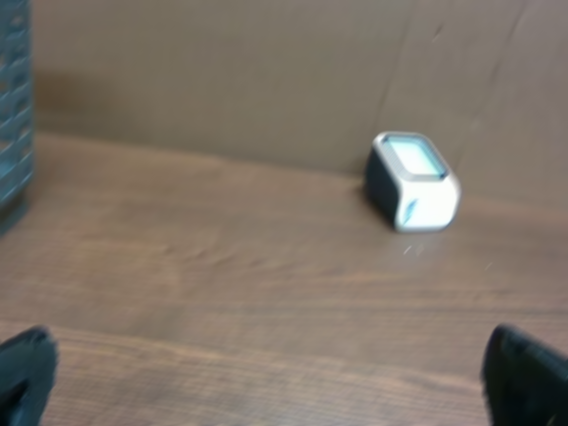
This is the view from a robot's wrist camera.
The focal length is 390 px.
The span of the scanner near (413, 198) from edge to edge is 11.8 centimeters.
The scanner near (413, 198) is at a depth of 47.6 centimeters.
